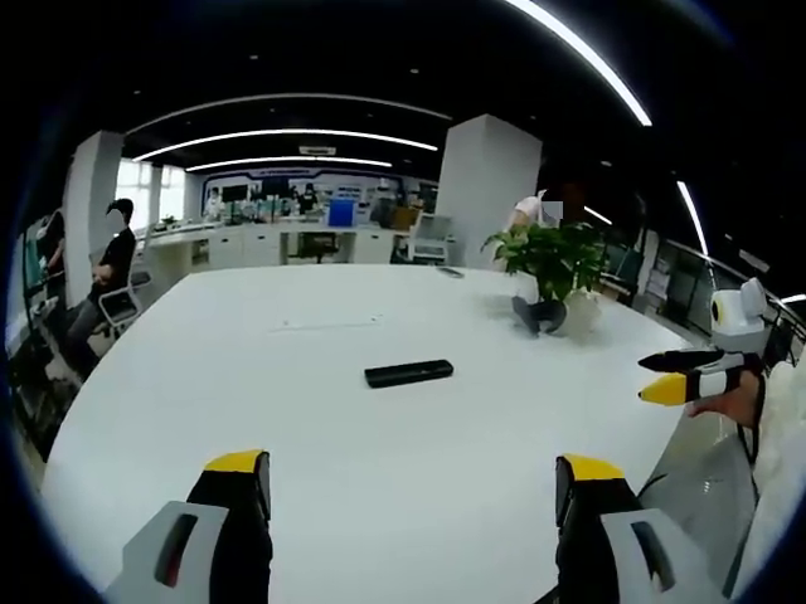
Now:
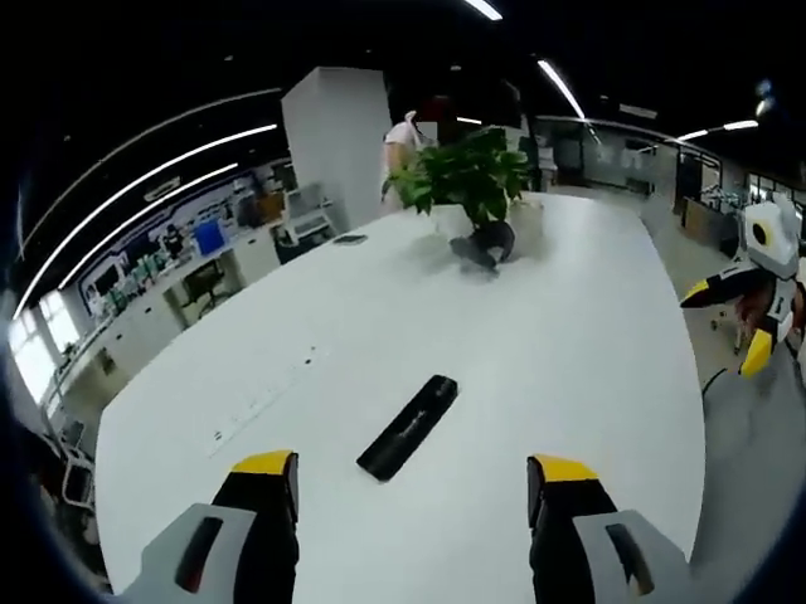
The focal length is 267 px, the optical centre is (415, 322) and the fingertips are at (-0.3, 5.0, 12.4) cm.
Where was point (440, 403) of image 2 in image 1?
[437, 373]
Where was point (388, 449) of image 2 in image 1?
[388, 376]
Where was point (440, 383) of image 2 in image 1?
[444, 365]
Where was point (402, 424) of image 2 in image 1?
[405, 369]
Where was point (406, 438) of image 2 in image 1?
[404, 377]
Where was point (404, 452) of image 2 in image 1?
[398, 381]
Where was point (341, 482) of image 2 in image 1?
[343, 379]
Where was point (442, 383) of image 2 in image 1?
[446, 366]
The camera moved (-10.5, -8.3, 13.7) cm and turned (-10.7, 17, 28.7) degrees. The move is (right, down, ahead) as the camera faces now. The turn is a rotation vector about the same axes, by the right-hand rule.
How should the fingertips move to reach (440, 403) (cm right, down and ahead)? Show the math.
In image 1: (437, 373)
Lens distortion: small
Without the rotation = (437, 373) rotated by (10.7, -17, -28.7) degrees = (370, 327)
Parallax in y = 327 - 403 = -76 px
Pixels from centre = 327 - 322 = 5 px
Depth = (focal length * move down - pixels from centre * move ahead) / parallax = (267 * (-8.3) - 5 * 13.7) / (-76) = (-2216.1 - 68.5) / (-76) = -2284.6 / (-76) = 30.1 cm
Right of the camera ≈ 2.8 cm
Down from the camera ≈ 9.4 cm
From the fingertips = (right, down, depth) - fingertips = (2.8, 9.4, 30.1) - (-0.3, 5.0, 12.4) = (3.1, 4.4, 17.7) cm
Between the fingers? no
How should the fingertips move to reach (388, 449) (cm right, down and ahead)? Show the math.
In image 1: (388, 376)
Lens distortion: too large to triangulate
Depth ≈ 25.7 cm
Right of the camera ≈ -2.9 cm
Down from the camera ≈ 13.4 cm
From the fingertips = (right, down, depth) - fingertips = (-2.9, 13.4, 25.7) - (-0.3, 5.0, 12.4) = (-2.6, 8.4, 13.3) cm
Between the fingers? no
